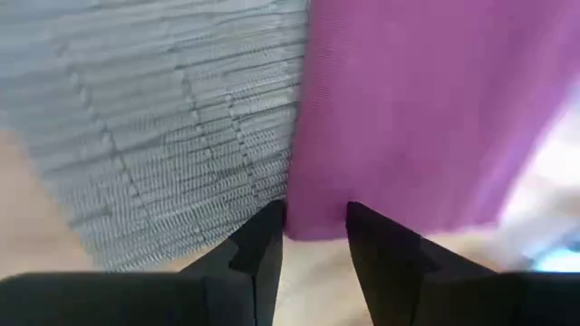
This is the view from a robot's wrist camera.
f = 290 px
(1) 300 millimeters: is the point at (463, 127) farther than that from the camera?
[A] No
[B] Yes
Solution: A
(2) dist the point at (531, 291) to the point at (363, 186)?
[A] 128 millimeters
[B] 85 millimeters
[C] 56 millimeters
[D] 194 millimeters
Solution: B
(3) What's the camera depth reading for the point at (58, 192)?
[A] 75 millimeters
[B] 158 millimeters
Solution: A
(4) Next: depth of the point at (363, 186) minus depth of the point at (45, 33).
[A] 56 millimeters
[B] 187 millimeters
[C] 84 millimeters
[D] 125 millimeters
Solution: A
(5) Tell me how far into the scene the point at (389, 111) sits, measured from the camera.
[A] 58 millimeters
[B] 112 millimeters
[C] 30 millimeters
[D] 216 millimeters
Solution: B
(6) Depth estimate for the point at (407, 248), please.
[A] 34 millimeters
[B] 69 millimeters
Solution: B
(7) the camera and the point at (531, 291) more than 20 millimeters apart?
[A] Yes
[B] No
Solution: A
